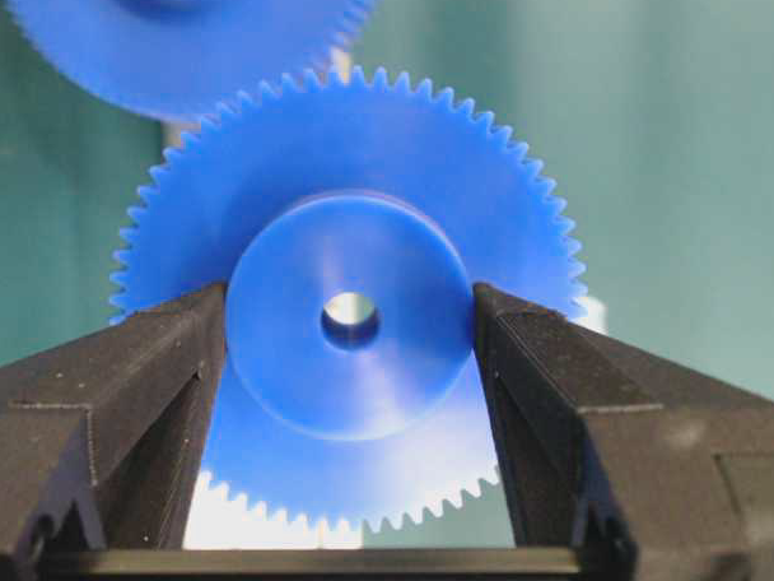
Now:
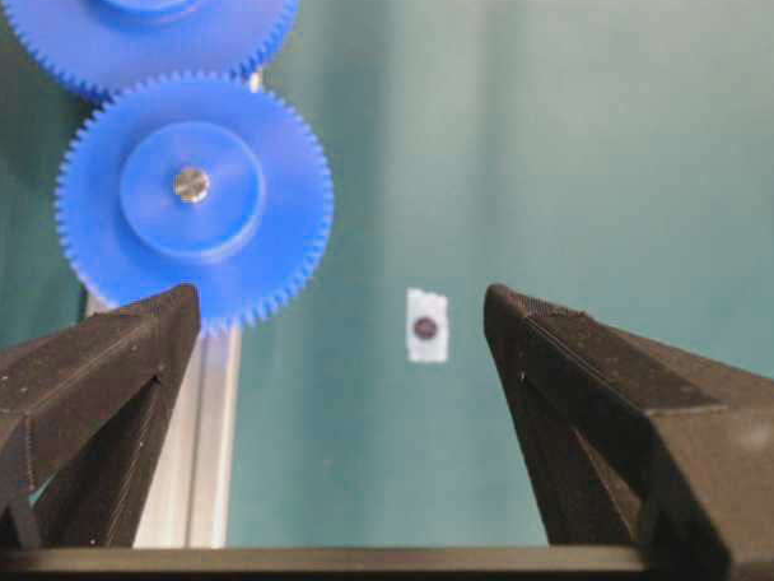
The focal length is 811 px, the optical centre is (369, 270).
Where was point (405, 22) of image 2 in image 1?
out of view
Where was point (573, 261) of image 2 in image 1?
[761, 245]
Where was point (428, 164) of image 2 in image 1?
[568, 131]
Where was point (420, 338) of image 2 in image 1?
hidden
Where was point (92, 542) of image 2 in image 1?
on the gripper
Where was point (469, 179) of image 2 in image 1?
[622, 144]
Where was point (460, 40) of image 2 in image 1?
out of view
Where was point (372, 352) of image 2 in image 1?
hidden
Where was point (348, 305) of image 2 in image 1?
hidden
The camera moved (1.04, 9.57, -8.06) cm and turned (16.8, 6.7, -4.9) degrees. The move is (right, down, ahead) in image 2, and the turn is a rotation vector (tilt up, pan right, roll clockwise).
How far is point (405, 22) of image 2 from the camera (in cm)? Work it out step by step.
Match in image 1: out of view, so can't triangulate
Depth by eye ≈ 41.4 cm
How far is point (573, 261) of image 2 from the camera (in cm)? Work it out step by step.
Match in image 1: (761, 245)
Lens distortion: small
Without the rotation = (761, 245) rotated by (-16.8, -6.7, 4.9) degrees = (653, 513)
Parallax in y = 513 - 261 = 252 px
Pixels from centre = 513 - 270 = 243 px
Depth = (focal length * move down - pixels from centre * move ahead) / parallax = (811 * 9.57 - 243 * (-8.06)) / 252 = (7761.27 - (-1958.58)) / 252 = 9719.85 / 252 = 38.6 cm
